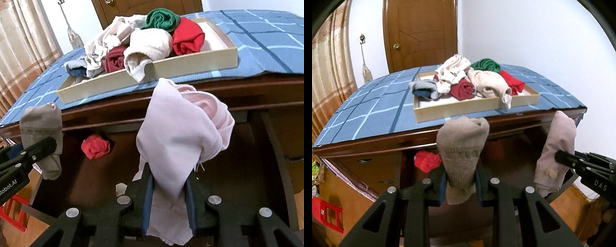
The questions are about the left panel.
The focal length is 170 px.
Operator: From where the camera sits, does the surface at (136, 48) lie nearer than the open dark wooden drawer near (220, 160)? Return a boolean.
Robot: True
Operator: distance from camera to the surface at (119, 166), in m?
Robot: 0.340m.
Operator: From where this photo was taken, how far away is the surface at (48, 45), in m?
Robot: 1.151m.
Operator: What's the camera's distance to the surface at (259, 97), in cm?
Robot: 19.5cm.
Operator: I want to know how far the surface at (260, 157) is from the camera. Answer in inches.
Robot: 9.6in.
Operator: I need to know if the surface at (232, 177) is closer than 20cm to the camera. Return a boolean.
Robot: False
